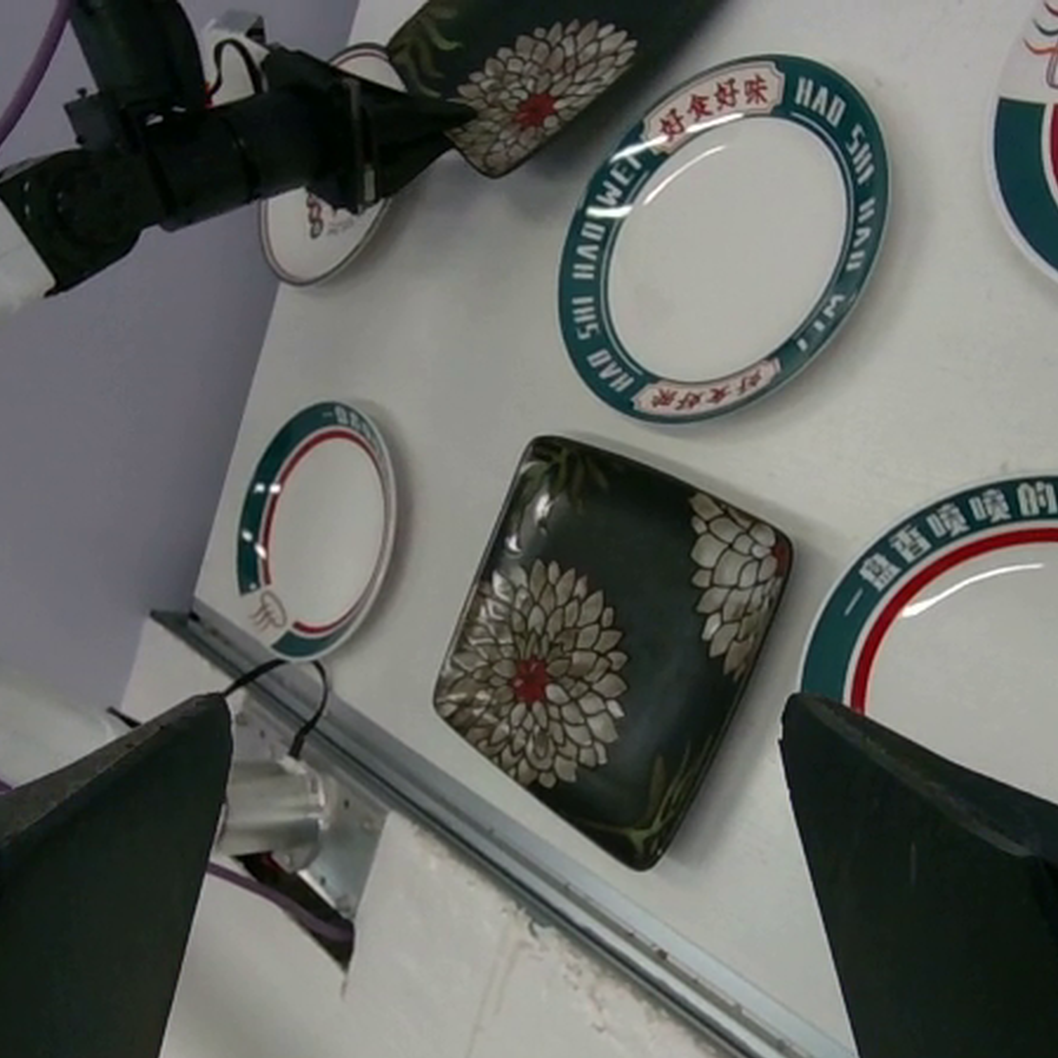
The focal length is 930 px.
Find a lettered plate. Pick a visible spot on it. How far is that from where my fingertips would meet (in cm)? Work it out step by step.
Where the fingertips would meet: pixel (501, 718), depth: about 14.9 cm
Lettered plate: pixel (321, 496), depth: about 72.3 cm
Ahead = object depth - fingertip depth = 72.3 - 14.9 = 57.4 cm
Right of the fingertips: about -14.8 cm
Down from the fingertips: about -8.3 cm
Straight-line distance = sqrt(ahead^2 + right^2 + down^2) = sqrt(57.4^2 + (-14.8)^2 + (-8.3)^2) = 59.9 cm
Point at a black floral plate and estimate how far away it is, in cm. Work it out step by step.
Position in the image: (625, 594)
Opposite edges: (534, 793), (676, 480)
Size in the image = sqrt((676 - 534)^2 + (793 - 480)^2) = 344 px
Real size: about 19.2 cm
Distance from the camera = focal length * real size / size in the image = 930 * 19.2 / 344 = 51.9 cm
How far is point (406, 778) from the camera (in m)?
0.63
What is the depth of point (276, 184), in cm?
54.1
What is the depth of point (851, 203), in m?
0.45
